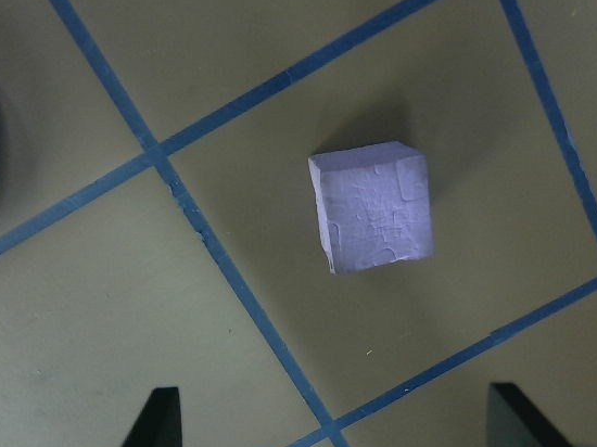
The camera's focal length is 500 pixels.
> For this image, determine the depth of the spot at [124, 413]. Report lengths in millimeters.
Roughly 362 millimeters.
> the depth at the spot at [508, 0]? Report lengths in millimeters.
312 millimeters.
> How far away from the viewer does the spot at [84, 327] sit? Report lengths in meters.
Approximately 0.343 meters.
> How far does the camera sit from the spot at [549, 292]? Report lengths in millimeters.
That's 367 millimeters.
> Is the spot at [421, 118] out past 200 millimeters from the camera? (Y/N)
Y
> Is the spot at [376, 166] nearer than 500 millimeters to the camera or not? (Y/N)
Y
